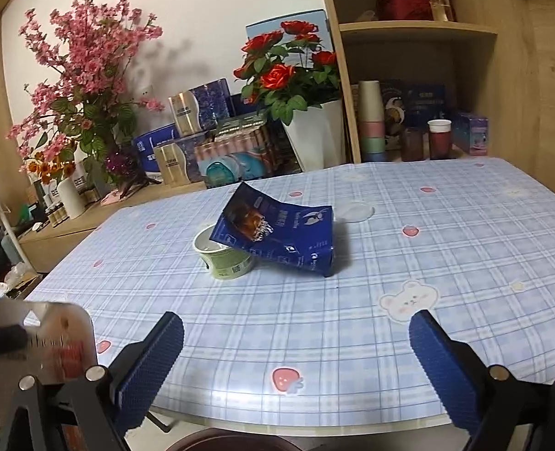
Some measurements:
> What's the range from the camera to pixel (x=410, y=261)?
The distance from the camera to pixel (x=410, y=261) is 12.8 in.
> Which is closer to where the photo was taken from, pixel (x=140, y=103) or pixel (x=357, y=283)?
Between pixel (x=140, y=103) and pixel (x=357, y=283), the lens is nearest to pixel (x=357, y=283).
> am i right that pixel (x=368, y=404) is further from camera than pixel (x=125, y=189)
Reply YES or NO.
NO
